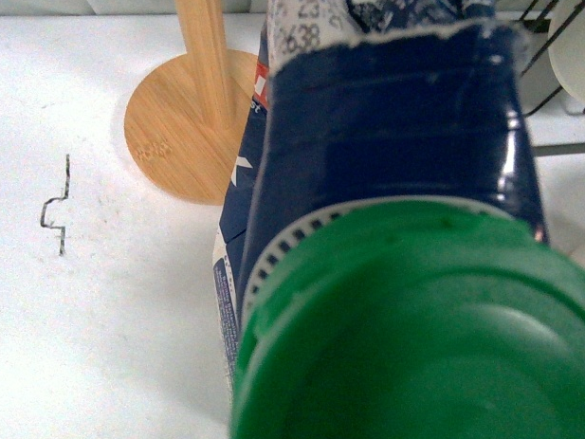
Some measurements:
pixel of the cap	<420, 337>
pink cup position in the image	not in the image
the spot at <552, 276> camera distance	6.1 centimeters
